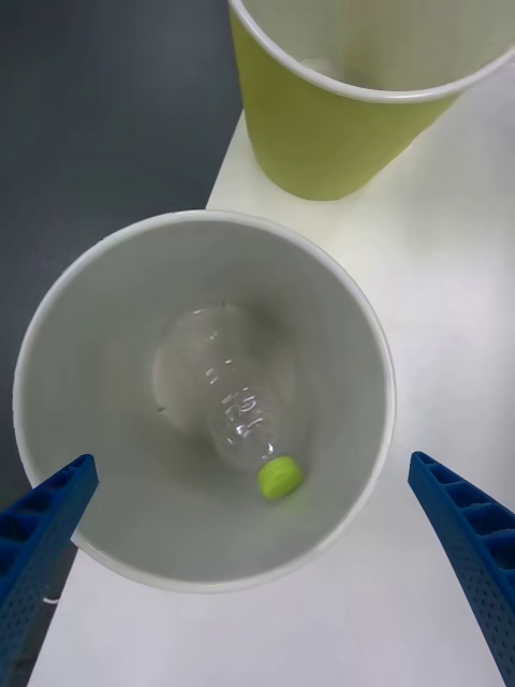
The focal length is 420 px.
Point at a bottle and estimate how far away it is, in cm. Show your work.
Pixel: (238, 409)
Edges: (203, 417), (272, 390)
Size in the image = √((272 − 203)² + (417 − 390)²) = 74 px
Real size ≈ 8.0 cm
Depth = focal length × real size ÷ size in the image = 420 × 8.0 ÷ 74 = 45.4 cm
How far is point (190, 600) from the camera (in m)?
0.453
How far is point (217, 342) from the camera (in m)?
0.458
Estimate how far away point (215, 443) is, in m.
0.451
